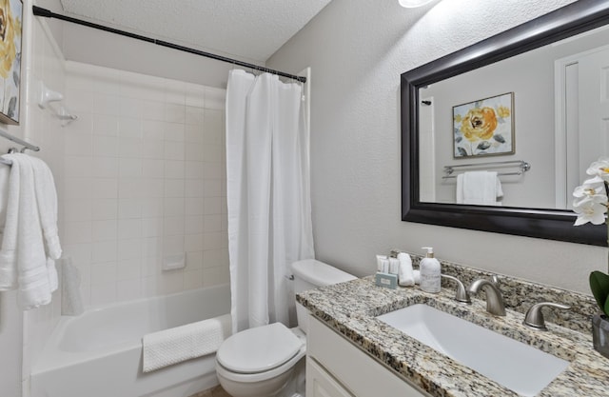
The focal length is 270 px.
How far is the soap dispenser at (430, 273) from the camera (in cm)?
102.3
